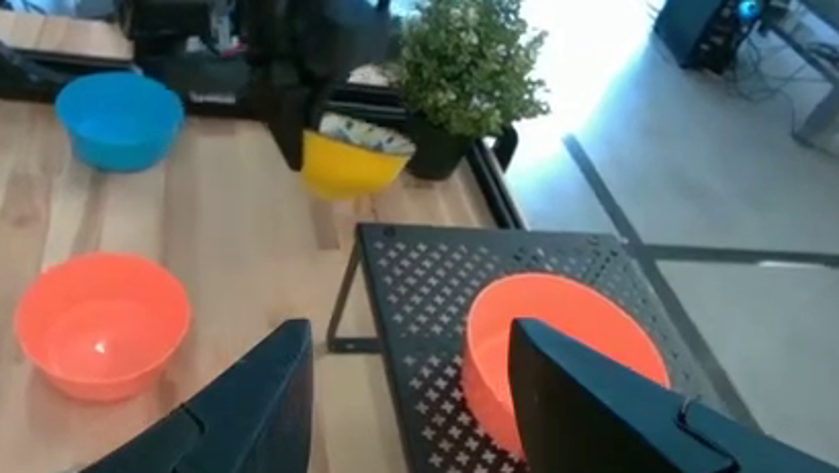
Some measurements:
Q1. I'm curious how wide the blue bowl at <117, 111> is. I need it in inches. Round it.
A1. Approx. 5 inches.

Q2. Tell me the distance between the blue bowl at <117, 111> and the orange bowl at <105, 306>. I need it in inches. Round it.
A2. Approx. 10 inches.

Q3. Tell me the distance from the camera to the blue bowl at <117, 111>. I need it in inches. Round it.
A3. Approx. 27 inches.

